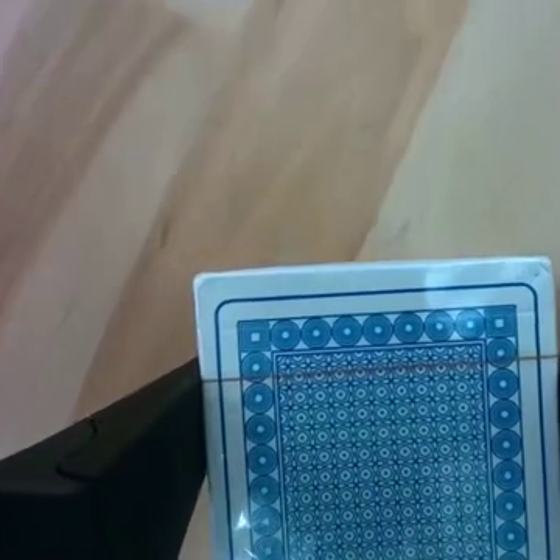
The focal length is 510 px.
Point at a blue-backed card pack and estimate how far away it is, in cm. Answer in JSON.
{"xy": [383, 413], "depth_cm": 9.1}
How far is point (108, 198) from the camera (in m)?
0.109
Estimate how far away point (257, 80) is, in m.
0.110
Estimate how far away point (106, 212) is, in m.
0.109
